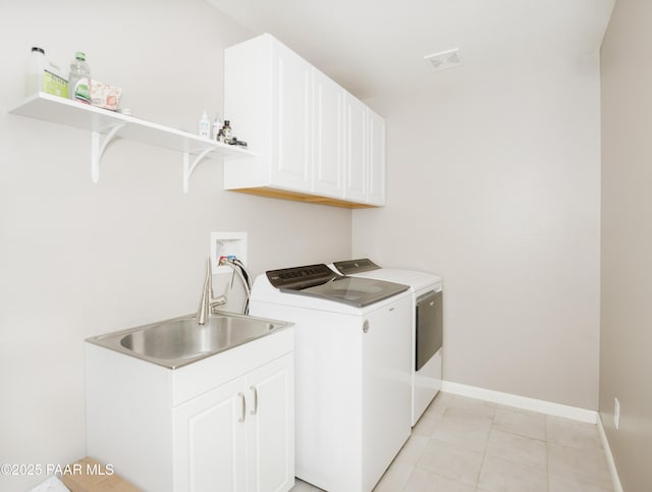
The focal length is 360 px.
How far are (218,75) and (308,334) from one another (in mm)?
1490

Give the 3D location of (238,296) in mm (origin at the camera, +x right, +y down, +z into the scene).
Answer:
(-512, 299, 2117)

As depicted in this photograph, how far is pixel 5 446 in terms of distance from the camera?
1207 millimetres

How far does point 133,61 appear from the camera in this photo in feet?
5.22

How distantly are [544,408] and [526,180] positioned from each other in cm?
165

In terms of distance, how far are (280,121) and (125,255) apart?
1.00m

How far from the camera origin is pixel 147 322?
1.65 m

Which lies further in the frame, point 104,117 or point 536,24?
point 536,24

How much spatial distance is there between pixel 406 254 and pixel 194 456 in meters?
2.31

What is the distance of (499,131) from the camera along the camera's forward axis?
8.87ft

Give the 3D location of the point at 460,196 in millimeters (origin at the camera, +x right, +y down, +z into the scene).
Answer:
(1072, -397, 2861)

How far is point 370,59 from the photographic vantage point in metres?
2.54

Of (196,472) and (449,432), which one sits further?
(449,432)

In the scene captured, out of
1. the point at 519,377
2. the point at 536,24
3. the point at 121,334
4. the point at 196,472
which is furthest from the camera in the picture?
the point at 519,377

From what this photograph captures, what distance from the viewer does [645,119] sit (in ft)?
4.66

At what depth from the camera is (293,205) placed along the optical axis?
261 centimetres

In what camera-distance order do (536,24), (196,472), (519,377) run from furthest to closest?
(519,377) → (536,24) → (196,472)

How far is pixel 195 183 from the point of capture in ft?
6.12

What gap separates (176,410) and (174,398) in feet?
0.13

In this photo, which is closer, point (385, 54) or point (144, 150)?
point (144, 150)

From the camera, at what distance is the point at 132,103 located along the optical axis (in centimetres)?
159

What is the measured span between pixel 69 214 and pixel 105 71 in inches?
24.0

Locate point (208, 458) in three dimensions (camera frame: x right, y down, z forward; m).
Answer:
(-0.41, 0.75, 1.26)
